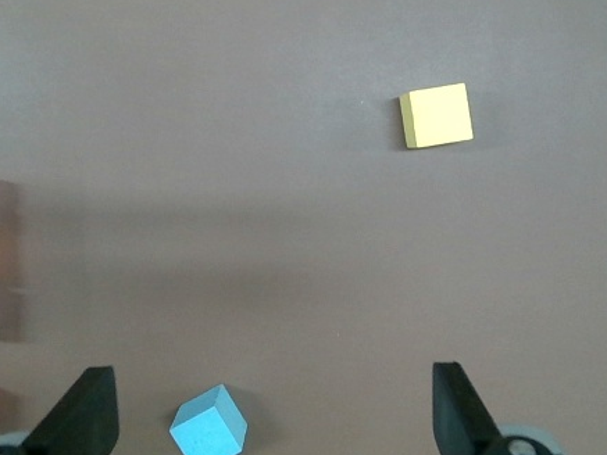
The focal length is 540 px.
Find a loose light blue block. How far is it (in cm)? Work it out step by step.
Pixel: (207, 427)
Opposite edges: (178, 447), (240, 412)
Size in pixels = √((240 − 178)² + (447 − 412)²) = 71 px
Real size ≈ 7.8 cm
Depth = focal length × real size ÷ size in pixels = 540 × 7.8 ÷ 71 = 59.3 cm
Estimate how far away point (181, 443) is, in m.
0.589
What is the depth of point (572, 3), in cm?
60.2
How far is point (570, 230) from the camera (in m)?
0.622
